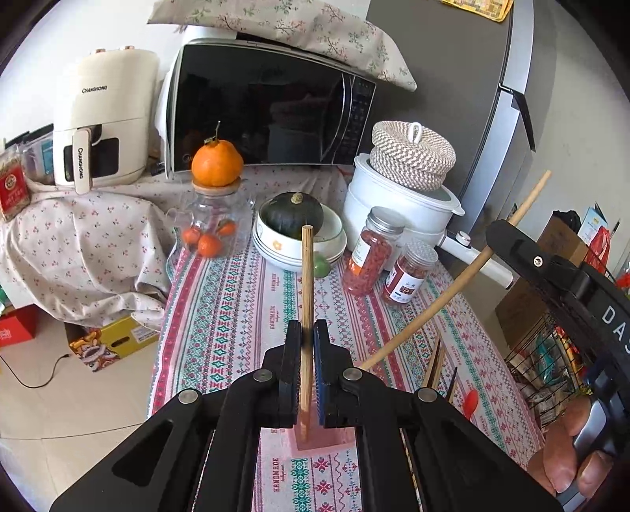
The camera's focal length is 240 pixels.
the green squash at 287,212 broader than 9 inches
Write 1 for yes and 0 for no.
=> 0
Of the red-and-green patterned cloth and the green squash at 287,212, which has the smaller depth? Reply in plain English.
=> The red-and-green patterned cloth is closer.
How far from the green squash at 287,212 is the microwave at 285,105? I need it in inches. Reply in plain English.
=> Best guess: 9.2 inches.
